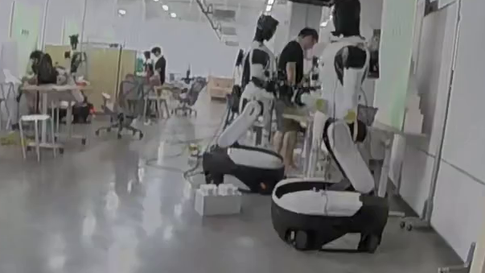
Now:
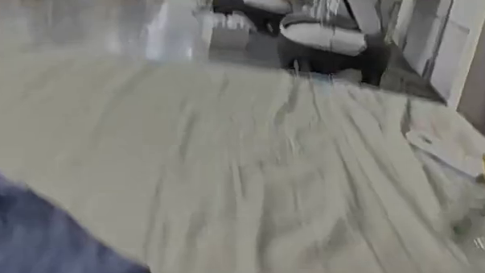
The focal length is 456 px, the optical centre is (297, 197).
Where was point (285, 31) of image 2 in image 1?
[278, 198]
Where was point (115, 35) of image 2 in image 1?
[110, 208]
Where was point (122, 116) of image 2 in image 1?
out of view
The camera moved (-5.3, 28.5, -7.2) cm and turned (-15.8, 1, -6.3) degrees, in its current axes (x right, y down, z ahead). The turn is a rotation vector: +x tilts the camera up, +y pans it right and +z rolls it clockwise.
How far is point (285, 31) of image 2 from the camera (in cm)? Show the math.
Match in image 1: (278, 198)
Lens distortion: too large to triangulate
Estimated depth ≈ 283.3 cm
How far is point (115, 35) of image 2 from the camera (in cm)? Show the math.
Match in image 1: (110, 208)
Lens distortion: too large to triangulate
Estimated depth ≈ 314.3 cm
